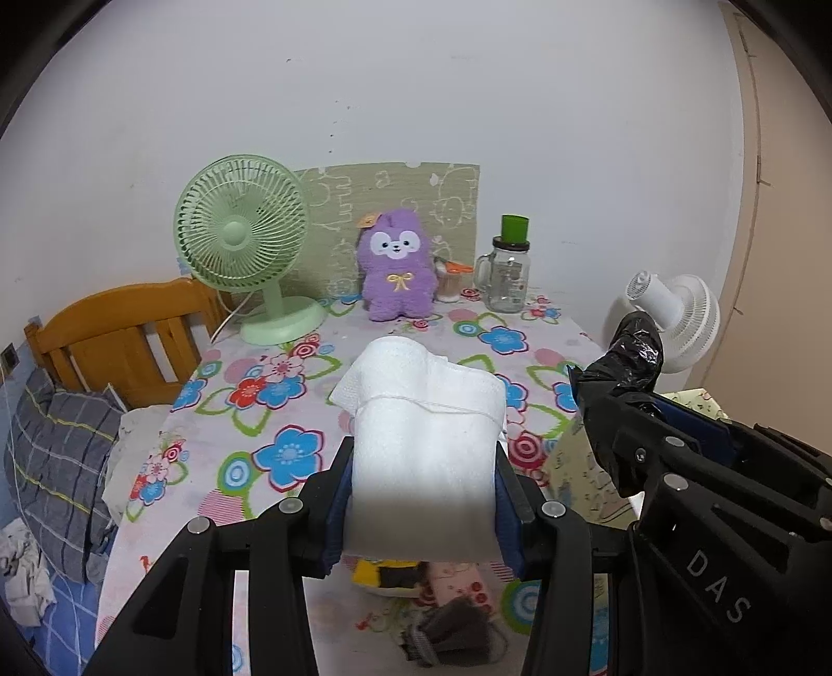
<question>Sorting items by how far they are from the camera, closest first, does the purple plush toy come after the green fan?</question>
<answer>yes</answer>
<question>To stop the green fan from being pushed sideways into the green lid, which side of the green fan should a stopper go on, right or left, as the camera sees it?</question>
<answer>right</answer>
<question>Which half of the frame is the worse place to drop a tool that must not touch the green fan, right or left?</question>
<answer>left</answer>
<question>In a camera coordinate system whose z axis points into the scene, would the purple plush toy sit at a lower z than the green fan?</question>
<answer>no</answer>
